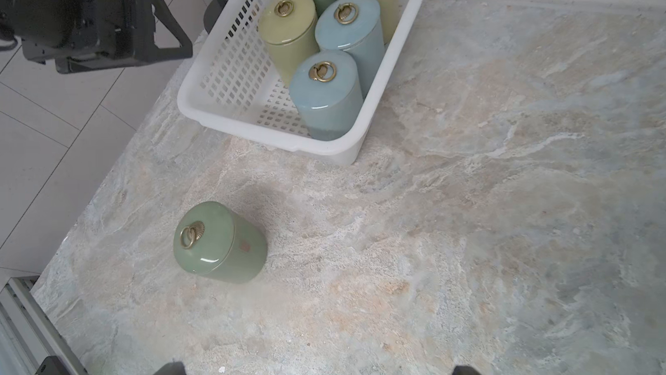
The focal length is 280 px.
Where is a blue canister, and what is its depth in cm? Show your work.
Position in the image: (327, 99)
Edges: (298, 111), (358, 79)
Apparent size = sqrt((358 - 298)^2 + (111 - 79)^2) = 68 px
Real size: about 7.5 cm
Depth = focal length * real size / apparent size = 280 * 7.5 / 68 = 30.9 cm
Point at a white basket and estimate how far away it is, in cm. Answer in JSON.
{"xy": [233, 94], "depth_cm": 44.2}
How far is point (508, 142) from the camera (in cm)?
32.4
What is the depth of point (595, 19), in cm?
33.8
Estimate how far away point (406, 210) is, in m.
0.337
